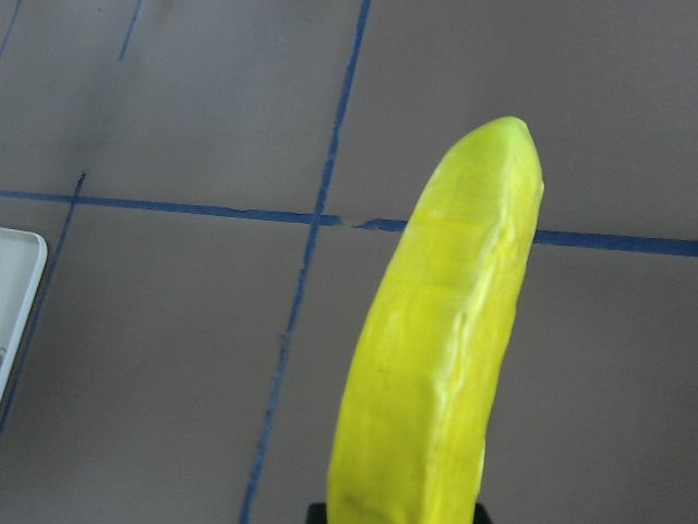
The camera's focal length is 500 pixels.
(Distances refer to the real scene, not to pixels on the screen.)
### how far apart point (180, 440) and point (11, 198)
53.2 cm

### If I'm looking through this camera, how far away is point (467, 58)?
42.8 cm

### What is the depth value of point (232, 310)?
48.6 cm

### Distance to point (106, 317) exceeds distance to point (180, 440) by how much?
10.3 cm

